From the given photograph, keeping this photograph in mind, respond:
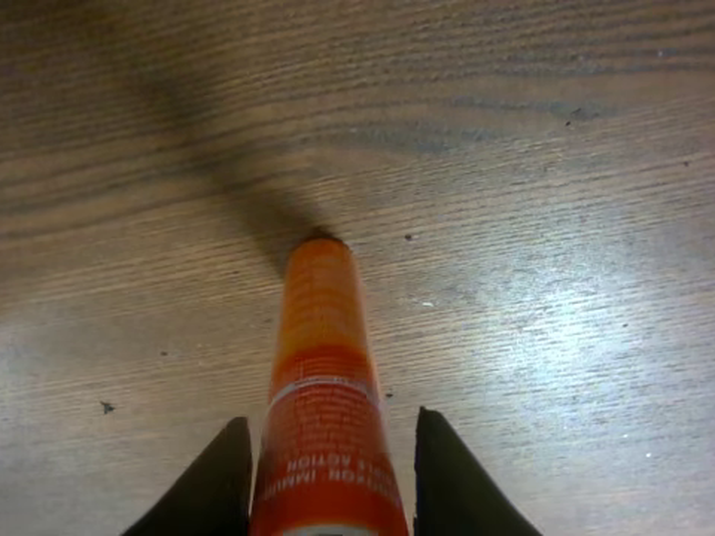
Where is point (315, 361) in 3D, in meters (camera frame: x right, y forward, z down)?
(-0.009, 0.103, 0.020)

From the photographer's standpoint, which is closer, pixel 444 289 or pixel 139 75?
pixel 139 75

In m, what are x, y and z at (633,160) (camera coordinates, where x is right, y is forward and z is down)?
(0.096, 0.178, -0.038)

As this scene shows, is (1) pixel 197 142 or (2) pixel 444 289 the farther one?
(2) pixel 444 289

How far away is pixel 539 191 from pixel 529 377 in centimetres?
8.3

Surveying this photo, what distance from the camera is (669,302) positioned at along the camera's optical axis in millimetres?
203

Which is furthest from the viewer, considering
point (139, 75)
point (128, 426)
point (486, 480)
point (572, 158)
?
point (128, 426)

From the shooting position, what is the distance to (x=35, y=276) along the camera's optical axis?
0.18 m

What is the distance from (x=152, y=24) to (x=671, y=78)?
170mm

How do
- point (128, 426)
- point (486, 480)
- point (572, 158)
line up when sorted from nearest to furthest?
point (486, 480), point (572, 158), point (128, 426)

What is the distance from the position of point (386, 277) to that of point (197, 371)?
91 mm

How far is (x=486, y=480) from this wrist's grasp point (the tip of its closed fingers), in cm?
3.7

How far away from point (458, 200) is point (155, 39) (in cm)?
11.6

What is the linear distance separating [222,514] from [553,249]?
159mm

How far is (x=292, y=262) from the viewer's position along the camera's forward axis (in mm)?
174

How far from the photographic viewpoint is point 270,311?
0.19 meters

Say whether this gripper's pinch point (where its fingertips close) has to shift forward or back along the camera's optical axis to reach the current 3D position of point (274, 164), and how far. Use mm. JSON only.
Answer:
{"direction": "forward", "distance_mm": 75}

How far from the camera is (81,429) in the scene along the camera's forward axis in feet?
0.70

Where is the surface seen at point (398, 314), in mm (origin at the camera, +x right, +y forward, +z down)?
(16, 198, 19)

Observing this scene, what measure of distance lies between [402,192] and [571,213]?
6.3 centimetres

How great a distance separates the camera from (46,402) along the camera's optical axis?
8.12 inches

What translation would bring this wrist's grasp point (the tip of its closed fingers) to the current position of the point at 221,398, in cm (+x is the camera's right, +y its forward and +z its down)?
(-5.2, 11.6, 2.3)

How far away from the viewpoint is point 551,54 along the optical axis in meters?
0.16

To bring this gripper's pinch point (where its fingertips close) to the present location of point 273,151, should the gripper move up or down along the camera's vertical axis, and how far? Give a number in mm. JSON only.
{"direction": "up", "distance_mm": 75}

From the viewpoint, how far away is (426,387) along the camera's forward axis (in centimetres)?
21.5

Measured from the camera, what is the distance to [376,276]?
190 millimetres

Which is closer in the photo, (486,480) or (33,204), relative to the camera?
(486,480)
